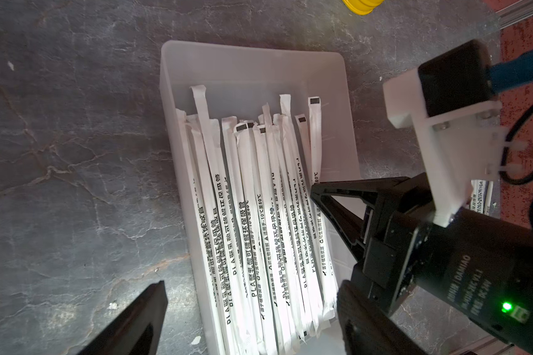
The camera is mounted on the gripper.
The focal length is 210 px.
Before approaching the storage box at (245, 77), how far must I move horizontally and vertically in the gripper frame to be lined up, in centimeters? It's 0.5 centimeters left and 7.4 centimeters up in the gripper's frame.
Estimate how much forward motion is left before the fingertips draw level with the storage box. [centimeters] Still 17.6 centimeters.
